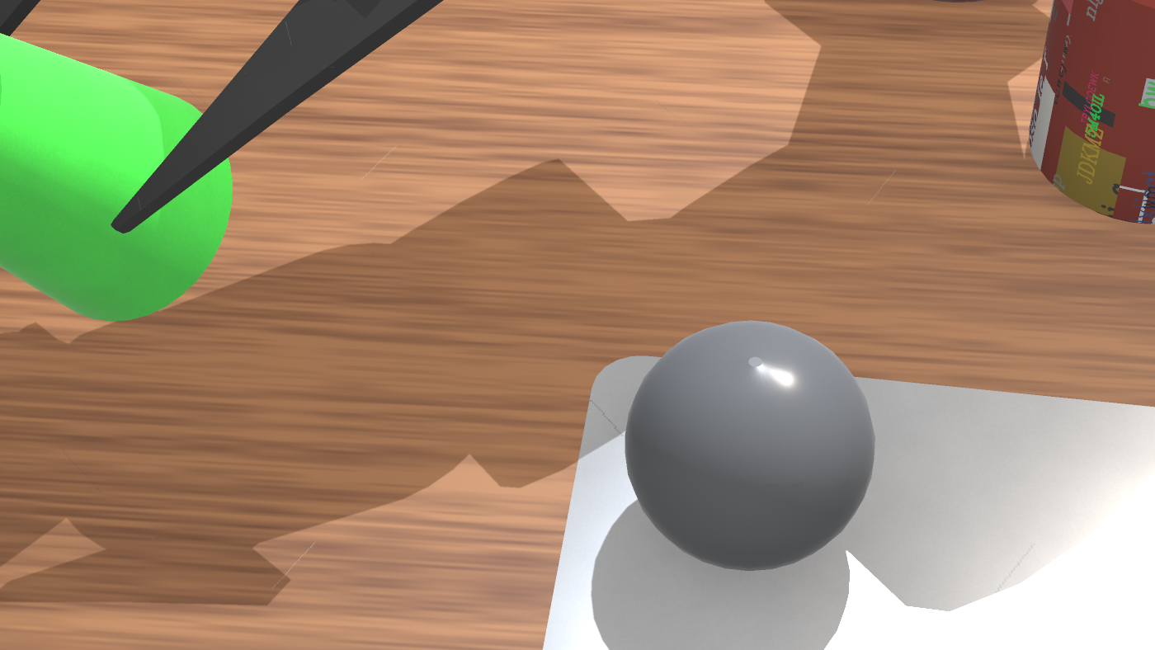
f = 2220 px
> Camera-wise, the point at <974, 81> or the ball at <750, 445>, which is closer?
The ball at <750, 445>.
> Need depth of the point at <988, 206> from the camera.
703 mm.
> What's the camera depth reading for the point at <699, 10>?
771 mm.
> How far is the point at <12, 140> from where the picture was taken?
542 mm.
> Depth reading at the point at <25, 228>?
564 mm.
